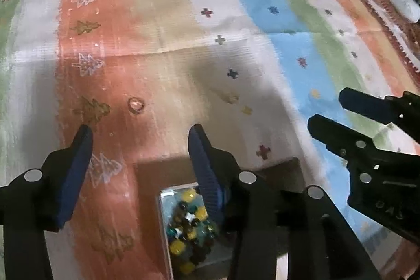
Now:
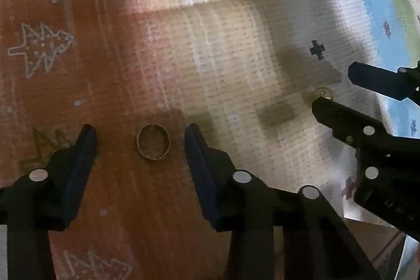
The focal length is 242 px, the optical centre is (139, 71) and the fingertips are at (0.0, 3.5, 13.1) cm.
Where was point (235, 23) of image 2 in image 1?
[180, 60]
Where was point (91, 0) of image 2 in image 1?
[113, 46]
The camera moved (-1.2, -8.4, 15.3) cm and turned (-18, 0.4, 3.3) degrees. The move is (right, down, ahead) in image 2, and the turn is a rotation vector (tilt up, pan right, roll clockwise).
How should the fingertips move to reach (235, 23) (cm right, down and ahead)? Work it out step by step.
Same point in image 1: (180, 60)
Lens distortion: too large to triangulate
Depth by eye: about 14.4 cm
Right of the camera: about 6.1 cm
Down from the camera: about -3.1 cm
From the fingertips = (right, down, depth) - fingertips = (6.1, -3.1, 14.4) - (0.0, 3.5, 13.1) = (6.1, -6.6, 1.3) cm
Between the fingers? no
